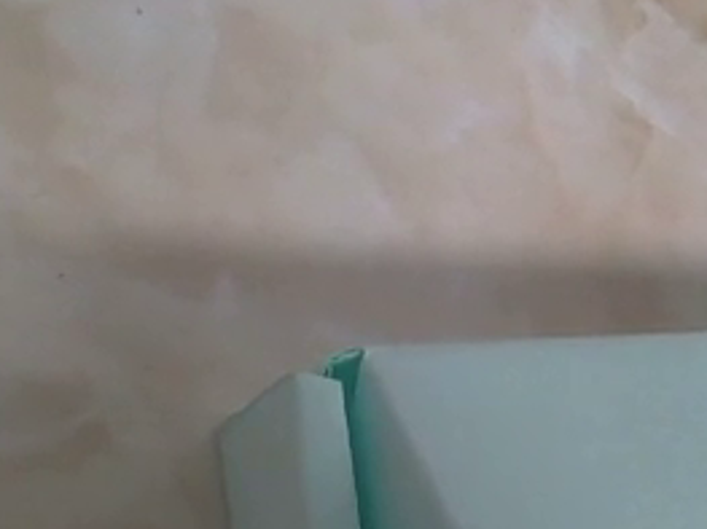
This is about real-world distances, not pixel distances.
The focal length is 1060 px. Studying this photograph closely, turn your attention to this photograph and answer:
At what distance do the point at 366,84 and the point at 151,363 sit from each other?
0.066 meters

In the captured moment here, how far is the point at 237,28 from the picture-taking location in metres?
0.186

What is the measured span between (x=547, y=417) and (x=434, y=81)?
0.088m

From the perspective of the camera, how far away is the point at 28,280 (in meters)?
0.157

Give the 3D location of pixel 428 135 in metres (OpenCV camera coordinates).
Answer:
(0.014, -0.023, 0.197)

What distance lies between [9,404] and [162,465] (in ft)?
0.077

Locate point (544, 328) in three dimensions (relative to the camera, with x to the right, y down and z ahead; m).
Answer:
(0.036, 0.012, 0.195)

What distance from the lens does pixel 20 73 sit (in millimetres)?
166

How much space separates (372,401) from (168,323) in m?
0.047

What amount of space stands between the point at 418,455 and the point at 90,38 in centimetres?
9.2

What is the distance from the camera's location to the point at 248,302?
171 millimetres

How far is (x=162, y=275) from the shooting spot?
16.6 cm

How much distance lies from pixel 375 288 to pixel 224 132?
3.6cm

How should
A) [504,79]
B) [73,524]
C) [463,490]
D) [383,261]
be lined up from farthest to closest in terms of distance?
[504,79]
[383,261]
[73,524]
[463,490]

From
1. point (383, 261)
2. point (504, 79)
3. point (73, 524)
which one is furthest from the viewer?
point (504, 79)

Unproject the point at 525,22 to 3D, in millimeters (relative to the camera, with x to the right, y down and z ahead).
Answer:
(35, -48, 216)

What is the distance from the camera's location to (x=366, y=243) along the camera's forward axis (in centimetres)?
18.4

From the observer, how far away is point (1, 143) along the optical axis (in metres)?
0.162

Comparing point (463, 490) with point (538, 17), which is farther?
point (538, 17)

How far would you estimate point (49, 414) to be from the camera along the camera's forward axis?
0.152 m

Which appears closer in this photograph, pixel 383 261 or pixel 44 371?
pixel 44 371

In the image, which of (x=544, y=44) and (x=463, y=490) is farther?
(x=544, y=44)

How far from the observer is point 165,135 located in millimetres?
174
